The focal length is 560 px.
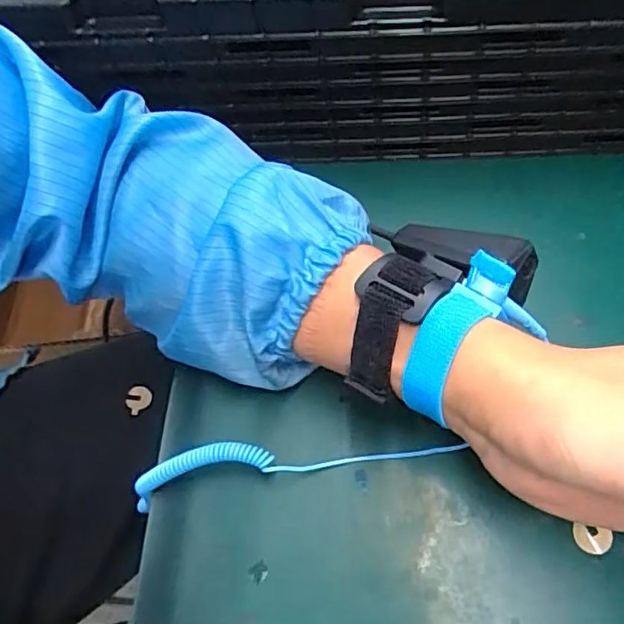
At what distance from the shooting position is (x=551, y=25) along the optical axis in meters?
0.289

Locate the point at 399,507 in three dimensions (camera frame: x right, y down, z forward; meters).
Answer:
(0.043, 0.093, 0.271)

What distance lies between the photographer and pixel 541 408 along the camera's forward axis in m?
0.182

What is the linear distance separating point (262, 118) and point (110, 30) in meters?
0.093

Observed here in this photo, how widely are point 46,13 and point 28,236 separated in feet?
0.410

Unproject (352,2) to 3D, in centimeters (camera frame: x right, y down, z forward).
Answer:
(2.3, -17.0, 29.9)

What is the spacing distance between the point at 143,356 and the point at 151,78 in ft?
0.770

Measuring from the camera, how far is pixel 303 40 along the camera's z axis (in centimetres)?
31.2

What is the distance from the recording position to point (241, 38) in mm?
315

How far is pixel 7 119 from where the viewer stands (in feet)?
0.892

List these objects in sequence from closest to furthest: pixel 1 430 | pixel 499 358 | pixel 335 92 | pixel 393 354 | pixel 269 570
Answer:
pixel 499 358 → pixel 393 354 → pixel 269 570 → pixel 335 92 → pixel 1 430

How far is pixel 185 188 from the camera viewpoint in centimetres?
29.3

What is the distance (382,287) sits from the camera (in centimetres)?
23.6

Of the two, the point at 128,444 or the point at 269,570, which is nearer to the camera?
the point at 269,570

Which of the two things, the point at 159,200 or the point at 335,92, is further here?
the point at 335,92

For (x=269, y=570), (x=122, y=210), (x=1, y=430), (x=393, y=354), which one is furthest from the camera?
(x=1, y=430)

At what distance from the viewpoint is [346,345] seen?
25.7 centimetres

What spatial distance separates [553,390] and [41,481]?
0.392m

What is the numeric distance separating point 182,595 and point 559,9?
1.140 ft

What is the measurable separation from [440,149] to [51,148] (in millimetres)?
230

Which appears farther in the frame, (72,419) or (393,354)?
(72,419)

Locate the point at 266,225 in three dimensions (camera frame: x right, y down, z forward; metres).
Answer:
(-0.018, -0.039, 0.254)

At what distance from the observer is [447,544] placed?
0.852 ft
